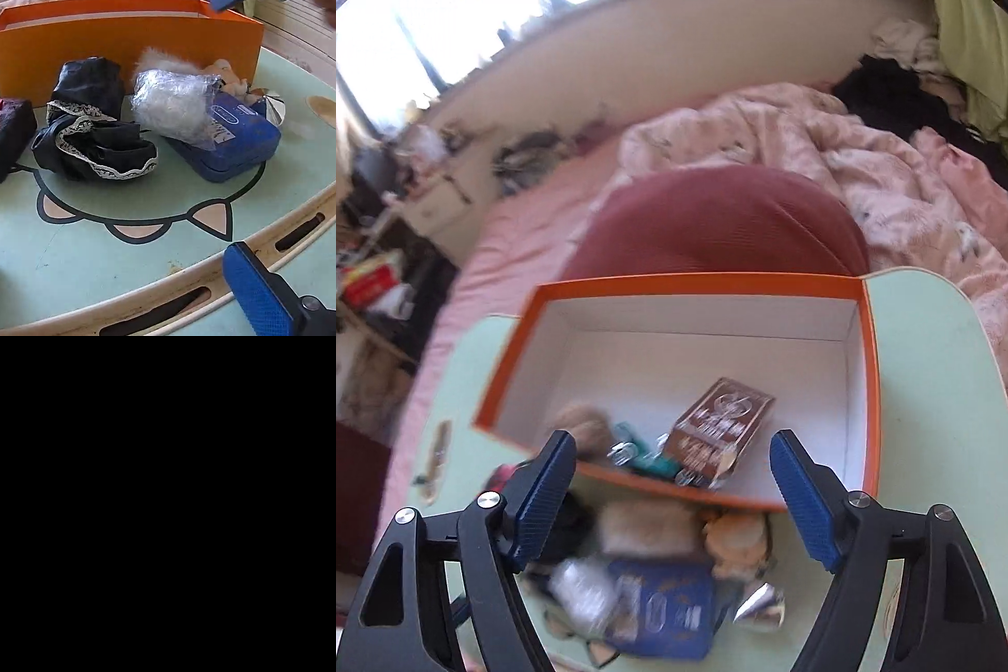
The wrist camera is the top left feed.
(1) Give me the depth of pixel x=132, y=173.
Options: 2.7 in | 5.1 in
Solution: 5.1 in
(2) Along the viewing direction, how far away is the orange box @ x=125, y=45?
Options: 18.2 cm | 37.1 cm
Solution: 18.2 cm
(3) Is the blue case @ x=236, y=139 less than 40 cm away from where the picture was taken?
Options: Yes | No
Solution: Yes
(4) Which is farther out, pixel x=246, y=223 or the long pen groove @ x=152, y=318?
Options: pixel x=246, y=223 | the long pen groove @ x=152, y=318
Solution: pixel x=246, y=223
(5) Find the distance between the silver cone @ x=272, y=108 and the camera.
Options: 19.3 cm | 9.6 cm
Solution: 19.3 cm
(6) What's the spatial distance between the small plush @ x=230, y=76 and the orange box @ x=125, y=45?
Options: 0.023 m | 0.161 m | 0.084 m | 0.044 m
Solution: 0.084 m
